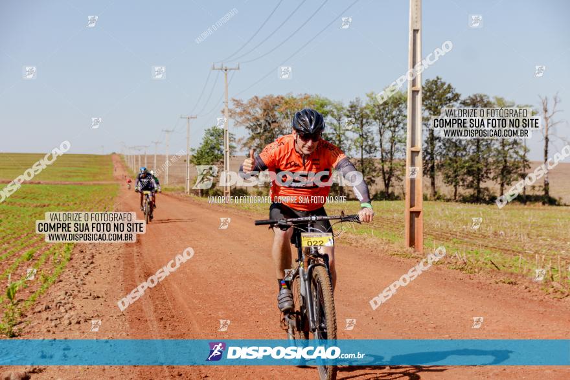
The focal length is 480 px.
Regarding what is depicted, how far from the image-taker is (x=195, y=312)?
7.02 meters

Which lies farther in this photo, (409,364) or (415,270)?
(415,270)

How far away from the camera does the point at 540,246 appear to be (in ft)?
50.2

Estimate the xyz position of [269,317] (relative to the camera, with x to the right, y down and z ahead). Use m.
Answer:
(-0.22, 1.80, 6.76)

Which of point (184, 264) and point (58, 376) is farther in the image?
point (184, 264)

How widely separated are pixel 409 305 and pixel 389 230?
1235 cm

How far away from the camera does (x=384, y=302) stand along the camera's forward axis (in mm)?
7629

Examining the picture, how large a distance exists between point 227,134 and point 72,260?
2692 centimetres

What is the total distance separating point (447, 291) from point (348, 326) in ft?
9.40

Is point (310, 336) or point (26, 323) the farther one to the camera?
point (26, 323)

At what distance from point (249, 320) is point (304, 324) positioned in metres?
1.95

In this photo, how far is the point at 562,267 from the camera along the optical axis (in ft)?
34.1

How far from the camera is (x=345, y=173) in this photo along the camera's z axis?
16.2 feet

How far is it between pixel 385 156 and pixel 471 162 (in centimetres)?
1203

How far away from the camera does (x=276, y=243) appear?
16.4 ft

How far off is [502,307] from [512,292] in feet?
4.04

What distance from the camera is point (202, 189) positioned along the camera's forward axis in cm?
6675

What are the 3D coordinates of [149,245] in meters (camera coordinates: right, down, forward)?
(-3.97, 1.61, 14.02)

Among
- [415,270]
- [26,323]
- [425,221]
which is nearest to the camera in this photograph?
[26,323]

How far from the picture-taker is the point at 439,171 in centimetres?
5850

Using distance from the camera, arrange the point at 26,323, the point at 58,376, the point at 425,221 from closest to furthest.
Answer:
1. the point at 58,376
2. the point at 26,323
3. the point at 425,221

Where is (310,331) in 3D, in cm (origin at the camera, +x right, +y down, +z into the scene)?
(24, 132, 448)

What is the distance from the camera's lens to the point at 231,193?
6234cm
